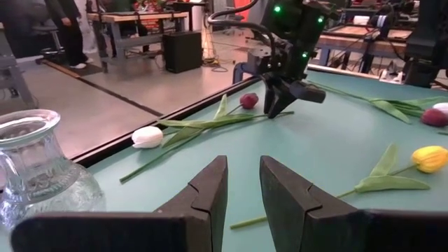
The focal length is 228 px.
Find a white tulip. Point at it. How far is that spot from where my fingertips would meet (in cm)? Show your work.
Where the fingertips would meet: pixel (246, 167), depth ~ 11.0 cm
White tulip: pixel (147, 136), depth ~ 35.1 cm
Forward = object depth - fingertip depth = 35.1 - 11.0 = 24.1 cm
Right of the fingertips ~ -13.0 cm
Down from the fingertips ~ -0.5 cm
Total distance = sqrt(forward**2 + right**2 + down**2) = sqrt(24.1**2 + (-13.0)**2 + (-0.5)**2) = 27.4 cm
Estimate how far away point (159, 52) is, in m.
3.916
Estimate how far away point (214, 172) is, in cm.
8.4
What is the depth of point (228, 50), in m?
4.999
